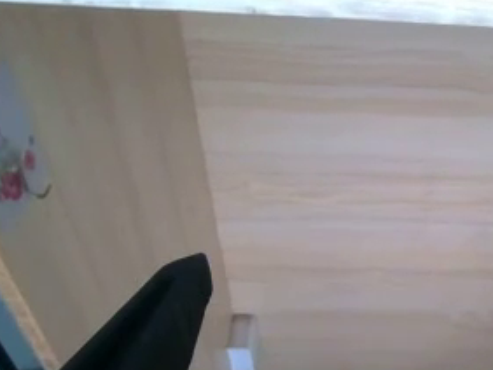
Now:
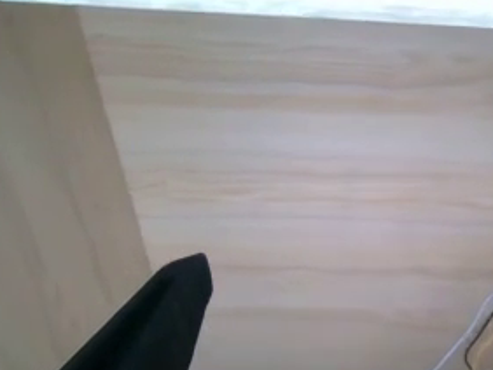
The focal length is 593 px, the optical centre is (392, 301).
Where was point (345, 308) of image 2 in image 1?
[412, 309]
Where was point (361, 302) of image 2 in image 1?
[429, 304]
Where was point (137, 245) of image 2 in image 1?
[216, 246]
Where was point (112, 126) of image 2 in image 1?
[202, 130]
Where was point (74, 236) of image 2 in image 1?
[178, 242]
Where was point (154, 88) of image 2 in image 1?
[248, 92]
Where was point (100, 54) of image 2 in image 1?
[198, 59]
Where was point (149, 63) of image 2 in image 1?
[245, 67]
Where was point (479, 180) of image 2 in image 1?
out of view
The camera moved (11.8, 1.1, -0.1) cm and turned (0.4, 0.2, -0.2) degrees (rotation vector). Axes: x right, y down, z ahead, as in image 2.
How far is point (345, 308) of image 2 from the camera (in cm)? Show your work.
In image 1: (412, 309)
Lens distortion: small
Corrected for the turn = (412, 309) rotated by (-0.4, -0.2, 0.2) degrees = (410, 313)
Disparity in x = 410 − 345 = 65 px
Pixels from centre = 410 − 392 = 18 px
Depth = (focal length × move right − pixels from centre × move ahead) / disparity = (593 × 11.8 − 18 × (-0.1)) / 65 = (6997.4 − (-1.8)) / 65 = 6999.2 / 65 = 107.7 cm
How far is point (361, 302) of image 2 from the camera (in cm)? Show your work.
In image 1: (429, 304)
Lens distortion: small
Corrected for the turn = (429, 304) rotated by (-0.4, -0.2, 0.2) degrees = (427, 308)
Disparity in x = 427 − 361 = 66 px
Pixels from centre = 427 − 392 = 35 px
Depth = (focal length × move right − pixels from centre × move ahead) / disparity = (593 × 11.8 − 35 × (-0.1)) / 66 = (6997.4 − (-3.5)) / 66 = 7000.9 / 66 = 106.1 cm
